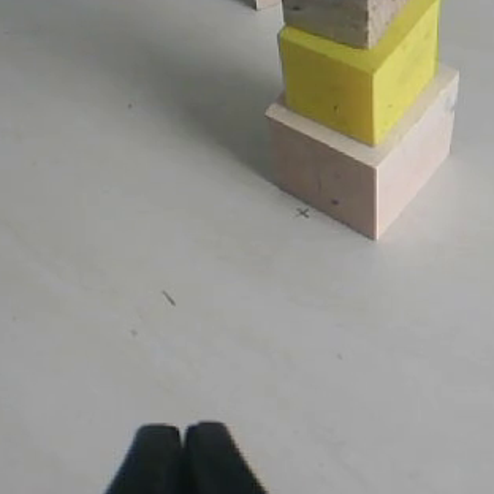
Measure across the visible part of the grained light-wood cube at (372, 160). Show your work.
True size ≈ 11.1 cm
Edges: (276, 181), (450, 144)
Size in the image = √((450 − 276)² + (181 − 144)²) = 178 px
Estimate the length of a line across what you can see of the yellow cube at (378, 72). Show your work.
True size ≈ 8.4 cm
Edges: (286, 98), (437, 56)
Size in the image = √((437 − 286)² + (98 − 56)²) = 157 px
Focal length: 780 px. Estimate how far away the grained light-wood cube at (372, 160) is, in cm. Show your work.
Depth = focal length × true size ÷ size in the image = 780 × 11.1 ÷ 178 = 48.6 cm
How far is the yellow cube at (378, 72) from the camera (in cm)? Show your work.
Depth = focal length × true size ÷ size in the image = 780 × 8.4 ÷ 157 = 41.7 cm
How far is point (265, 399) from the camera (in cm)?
46.3
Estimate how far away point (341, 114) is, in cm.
43.4
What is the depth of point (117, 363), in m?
0.49
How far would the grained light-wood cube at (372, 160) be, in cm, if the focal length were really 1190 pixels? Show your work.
Depth = focal length × true size ÷ size in the image = 1190 × 11.1 ÷ 178 = 74.2 cm
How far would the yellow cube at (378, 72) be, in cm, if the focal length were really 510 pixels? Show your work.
Depth = focal length × true size ÷ size in the image = 510 × 8.4 ÷ 157 = 27.3 cm
